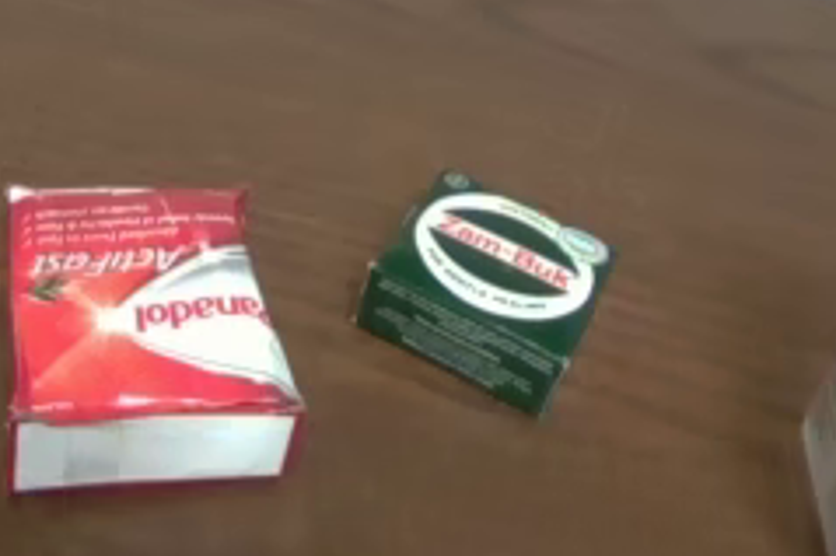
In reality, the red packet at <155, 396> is 6.3 cm wide.
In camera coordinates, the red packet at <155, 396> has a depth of 26.7 cm.
